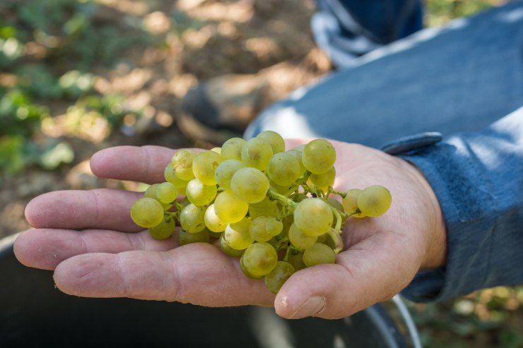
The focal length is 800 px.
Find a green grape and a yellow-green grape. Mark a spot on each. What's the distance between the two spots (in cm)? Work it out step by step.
Green grape: pixel (313, 217), depth ≈ 31.7 cm
Yellow-green grape: pixel (249, 185), depth ≈ 32.5 cm
Difference in the image plane ≈ 2.8 cm
Depth difference = 32.5 − 31.7 = 0.8 cm
Straight-line distance = √(difference in the image plane² + depth difference²) = √(2.8² + 0.8²) = 2.9 cm
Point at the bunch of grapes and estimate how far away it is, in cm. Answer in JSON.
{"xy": [258, 205], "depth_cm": 34.4}
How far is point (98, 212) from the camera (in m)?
0.381
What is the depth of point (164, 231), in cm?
37.2
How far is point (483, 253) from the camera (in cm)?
40.3
